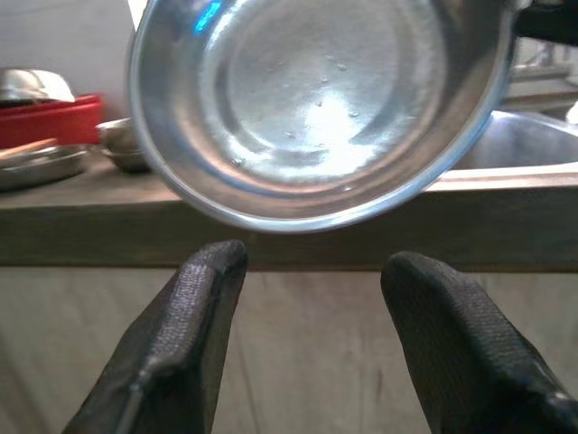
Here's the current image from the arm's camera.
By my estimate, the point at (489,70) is 15 centimetres from the camera.
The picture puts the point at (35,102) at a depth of 81 centimetres.
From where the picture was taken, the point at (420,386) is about 8 centimetres away.
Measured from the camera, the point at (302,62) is 20 centimetres away.
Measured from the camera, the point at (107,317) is 54 centimetres away.
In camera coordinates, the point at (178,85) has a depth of 20 centimetres.
